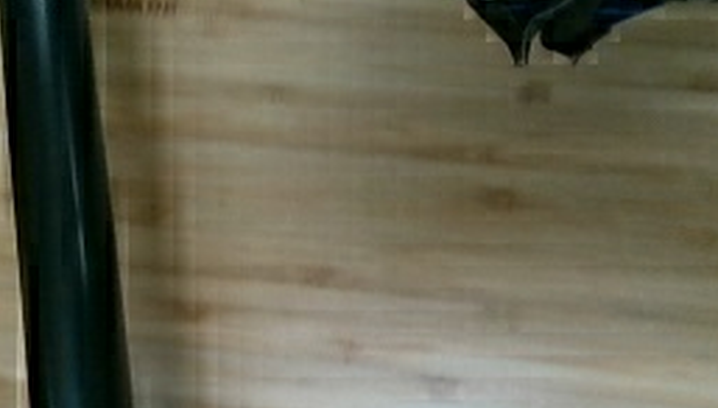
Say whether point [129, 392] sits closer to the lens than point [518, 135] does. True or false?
True.
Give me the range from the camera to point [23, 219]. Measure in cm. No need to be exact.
20
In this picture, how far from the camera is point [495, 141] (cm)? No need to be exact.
26
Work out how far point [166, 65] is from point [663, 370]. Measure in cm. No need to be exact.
18
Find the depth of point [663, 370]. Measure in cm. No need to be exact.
24
